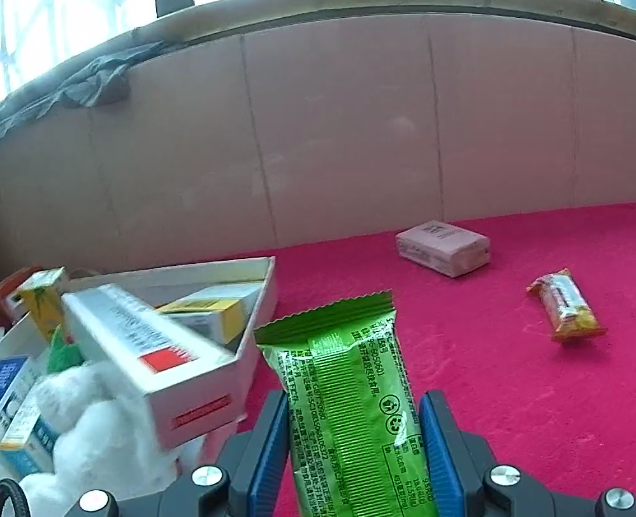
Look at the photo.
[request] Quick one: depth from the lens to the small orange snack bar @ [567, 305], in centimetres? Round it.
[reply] 21 centimetres.
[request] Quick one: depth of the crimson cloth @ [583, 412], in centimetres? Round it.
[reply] 16 centimetres.
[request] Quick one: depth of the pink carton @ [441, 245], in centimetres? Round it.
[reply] 32 centimetres.
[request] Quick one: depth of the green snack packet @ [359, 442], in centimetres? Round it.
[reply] 10 centimetres.
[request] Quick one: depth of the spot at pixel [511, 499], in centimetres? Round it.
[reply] 6 centimetres.
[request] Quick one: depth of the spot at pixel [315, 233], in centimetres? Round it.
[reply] 44 centimetres.
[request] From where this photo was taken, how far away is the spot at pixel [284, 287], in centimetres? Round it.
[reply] 35 centimetres.
